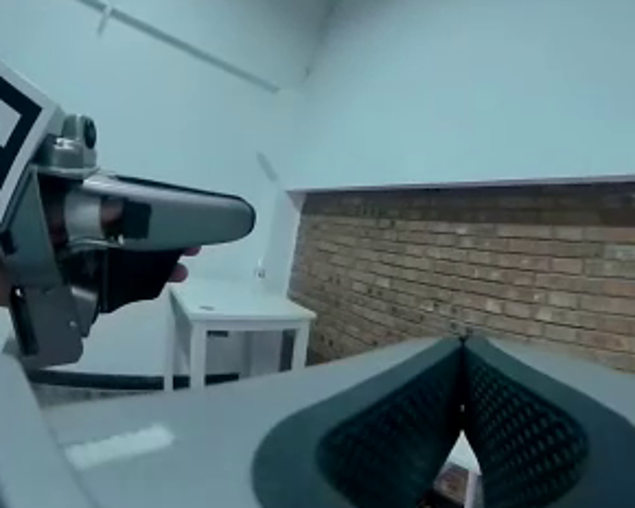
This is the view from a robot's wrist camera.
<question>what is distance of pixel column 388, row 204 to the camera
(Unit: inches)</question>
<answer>66.9 inches.</answer>
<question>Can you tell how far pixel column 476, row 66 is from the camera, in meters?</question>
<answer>1.115 meters.</answer>
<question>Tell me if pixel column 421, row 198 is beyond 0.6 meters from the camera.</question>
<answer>Yes.</answer>
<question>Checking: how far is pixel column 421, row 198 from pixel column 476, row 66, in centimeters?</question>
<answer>66.2 centimeters.</answer>
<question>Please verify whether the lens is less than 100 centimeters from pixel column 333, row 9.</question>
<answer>No.</answer>
